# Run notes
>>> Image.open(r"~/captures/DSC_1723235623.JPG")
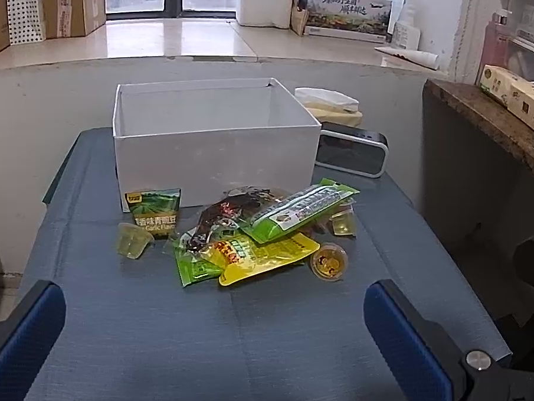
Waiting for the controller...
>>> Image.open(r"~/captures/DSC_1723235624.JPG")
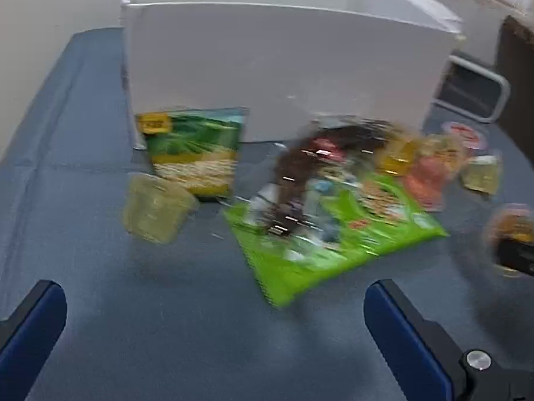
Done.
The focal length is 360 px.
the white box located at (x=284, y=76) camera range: 260 millimeters
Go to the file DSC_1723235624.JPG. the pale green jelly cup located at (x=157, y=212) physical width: 40 millimeters
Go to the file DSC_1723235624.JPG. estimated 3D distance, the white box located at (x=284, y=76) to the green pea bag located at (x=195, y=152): 92 millimeters
